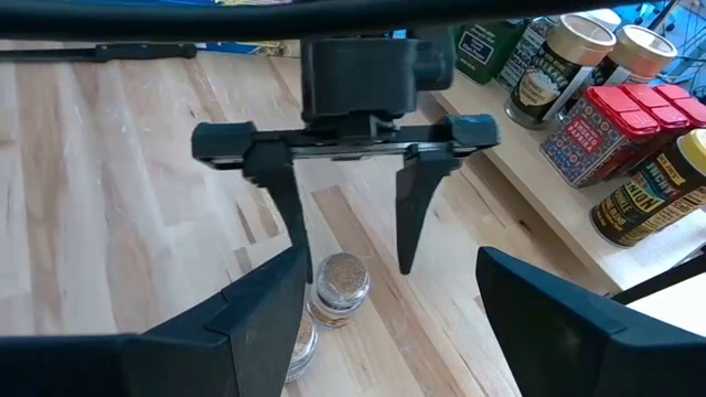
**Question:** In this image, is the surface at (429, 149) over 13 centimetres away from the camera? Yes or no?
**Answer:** yes

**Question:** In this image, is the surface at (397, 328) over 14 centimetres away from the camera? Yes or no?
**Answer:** yes

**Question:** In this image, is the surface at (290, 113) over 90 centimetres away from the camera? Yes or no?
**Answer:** no

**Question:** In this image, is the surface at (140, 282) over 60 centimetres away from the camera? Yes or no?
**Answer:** no

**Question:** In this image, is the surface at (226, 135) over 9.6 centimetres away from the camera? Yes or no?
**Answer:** yes

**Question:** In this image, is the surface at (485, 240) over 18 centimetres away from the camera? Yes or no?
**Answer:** yes

